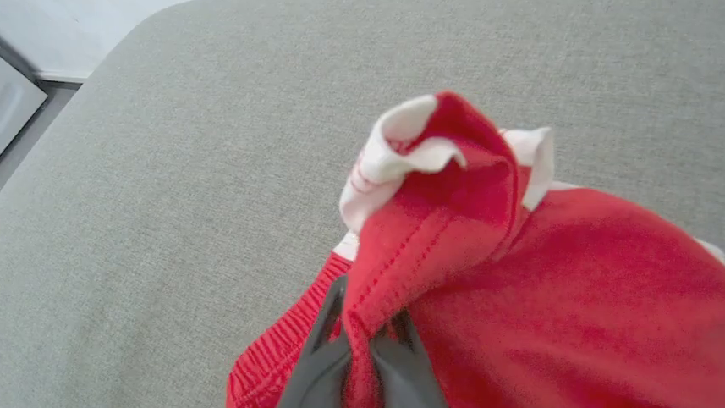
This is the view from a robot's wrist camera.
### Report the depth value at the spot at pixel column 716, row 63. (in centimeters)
22.7 centimeters.

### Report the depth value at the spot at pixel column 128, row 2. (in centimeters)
88.3 centimeters.

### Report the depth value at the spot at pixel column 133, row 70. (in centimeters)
45.8 centimeters.

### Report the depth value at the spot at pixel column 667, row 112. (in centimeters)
21.6 centimeters.

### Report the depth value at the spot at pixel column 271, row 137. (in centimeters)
30.5 centimeters.

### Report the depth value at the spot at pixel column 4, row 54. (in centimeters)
150.7 centimeters.

